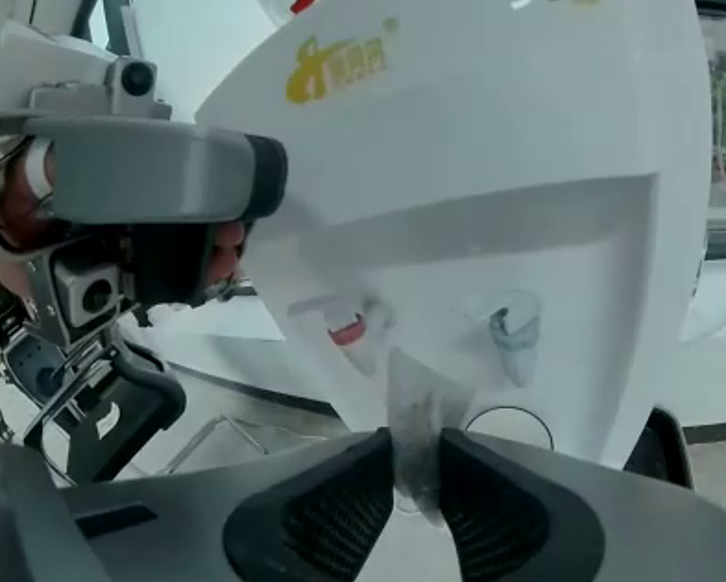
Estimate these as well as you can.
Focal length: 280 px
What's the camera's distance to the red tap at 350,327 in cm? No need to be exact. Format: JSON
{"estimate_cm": 17}

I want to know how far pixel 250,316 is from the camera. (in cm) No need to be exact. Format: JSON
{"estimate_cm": 115}

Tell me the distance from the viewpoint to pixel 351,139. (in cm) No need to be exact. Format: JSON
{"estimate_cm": 13}

